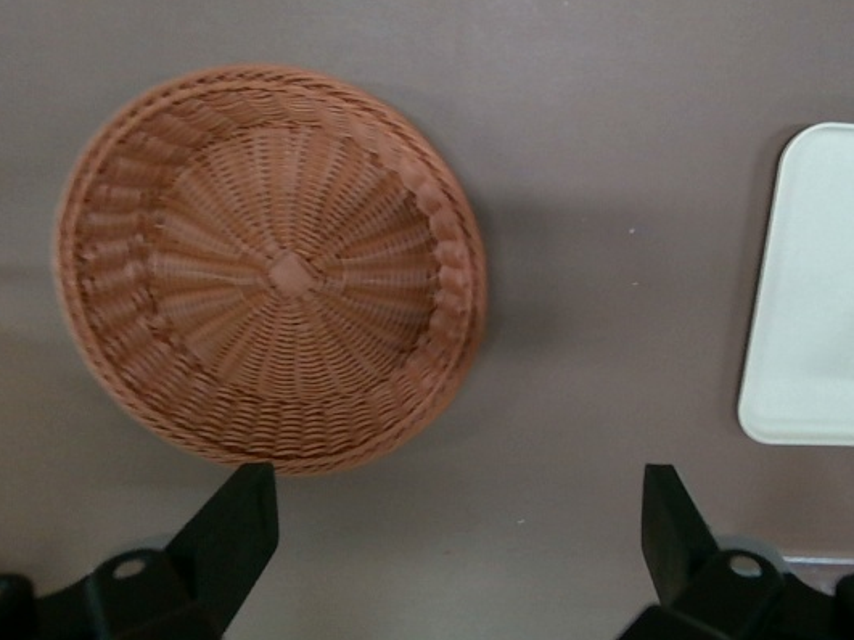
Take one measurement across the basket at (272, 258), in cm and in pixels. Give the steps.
Real size ≈ 29.0 cm
Edges: (57, 270), (484, 270)
Size in pixels = 484 − 57 = 427 px
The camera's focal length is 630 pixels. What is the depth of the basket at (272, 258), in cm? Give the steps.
Depth = focal length × real size / size in pixels = 630 × 29.0 / 427 = 42.8 cm
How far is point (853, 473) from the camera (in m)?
0.553
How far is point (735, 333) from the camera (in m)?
0.512
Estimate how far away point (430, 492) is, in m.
0.541
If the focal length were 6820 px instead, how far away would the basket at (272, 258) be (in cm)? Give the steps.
Depth = focal length × real size / size in pixels = 6820 × 29.0 / 427 = 463.2 cm
